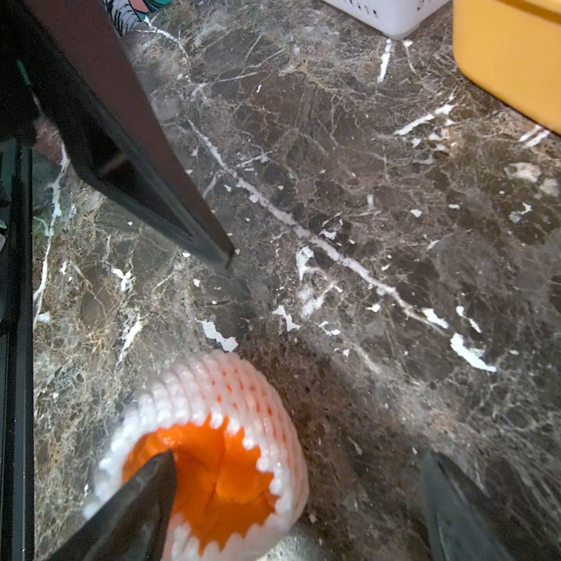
Sorting the image centre and the white basket at (404, 20) by x descending, which comes first, the object or the centre?

The object

The white basket at (404, 20) should sit in the middle of the final image. Adding canvas is not allowed, only trimming: which side, right or left?

Left

